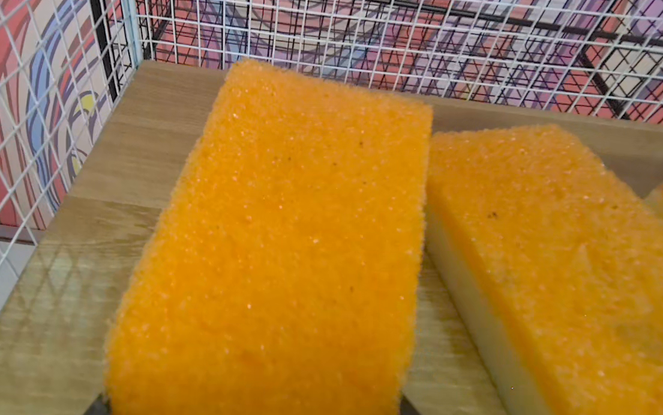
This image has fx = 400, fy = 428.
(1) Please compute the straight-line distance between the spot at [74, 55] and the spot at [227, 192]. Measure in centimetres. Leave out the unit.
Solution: 42.8
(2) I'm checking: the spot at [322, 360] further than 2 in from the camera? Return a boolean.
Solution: True
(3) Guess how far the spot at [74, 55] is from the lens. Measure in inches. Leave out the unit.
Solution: 15.6
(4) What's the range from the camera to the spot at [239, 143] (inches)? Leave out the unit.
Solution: 4.3
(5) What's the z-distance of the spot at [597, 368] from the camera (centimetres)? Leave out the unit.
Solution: 10.9
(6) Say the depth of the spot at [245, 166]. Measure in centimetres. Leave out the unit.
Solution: 10.4
